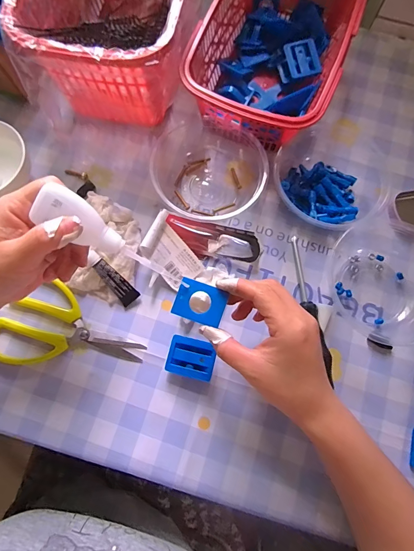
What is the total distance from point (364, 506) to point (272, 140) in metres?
0.34

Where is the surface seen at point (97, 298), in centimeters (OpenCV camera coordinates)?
(-11.1, 2.3, 33.6)

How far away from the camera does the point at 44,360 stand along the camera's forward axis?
0.32m

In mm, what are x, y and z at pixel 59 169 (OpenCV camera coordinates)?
(-166, -119, 370)

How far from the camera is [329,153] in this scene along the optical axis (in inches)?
15.14

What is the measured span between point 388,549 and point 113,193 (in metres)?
0.39

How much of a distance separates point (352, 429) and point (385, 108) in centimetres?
37.2

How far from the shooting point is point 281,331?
0.23 m

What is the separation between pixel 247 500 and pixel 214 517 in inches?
7.12

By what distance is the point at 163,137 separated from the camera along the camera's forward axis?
1.250 ft

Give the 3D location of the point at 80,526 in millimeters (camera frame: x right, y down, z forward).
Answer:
(-110, 218, 286)

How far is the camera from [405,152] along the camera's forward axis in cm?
38.7

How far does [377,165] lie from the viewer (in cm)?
38.0

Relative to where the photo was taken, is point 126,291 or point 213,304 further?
point 126,291

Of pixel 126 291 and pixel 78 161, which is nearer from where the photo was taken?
pixel 126 291

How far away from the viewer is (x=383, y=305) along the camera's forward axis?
339 millimetres

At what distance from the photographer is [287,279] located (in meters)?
0.35

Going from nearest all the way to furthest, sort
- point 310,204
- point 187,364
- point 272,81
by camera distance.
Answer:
point 187,364 → point 310,204 → point 272,81

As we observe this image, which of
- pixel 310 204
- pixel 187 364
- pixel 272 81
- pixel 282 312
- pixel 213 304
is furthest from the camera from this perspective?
pixel 272 81

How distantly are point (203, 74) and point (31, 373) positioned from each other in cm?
36.0

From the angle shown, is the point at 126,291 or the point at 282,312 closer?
the point at 282,312

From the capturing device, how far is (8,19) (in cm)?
28.3
